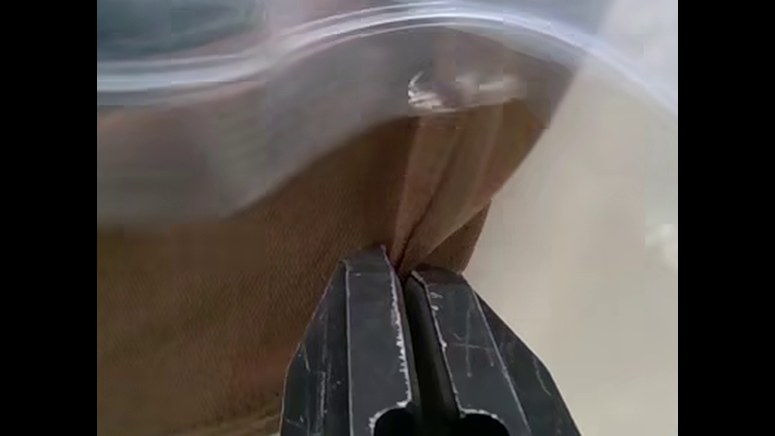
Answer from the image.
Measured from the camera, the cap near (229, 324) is 116 mm away.
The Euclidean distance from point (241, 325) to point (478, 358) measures 62 mm.
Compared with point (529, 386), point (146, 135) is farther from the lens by 49 mm.
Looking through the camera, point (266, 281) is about 114 mm away.
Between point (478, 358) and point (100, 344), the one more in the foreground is point (478, 358).
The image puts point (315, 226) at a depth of 111 mm.
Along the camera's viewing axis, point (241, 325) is 116 mm out.
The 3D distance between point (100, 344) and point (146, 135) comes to 44 mm.
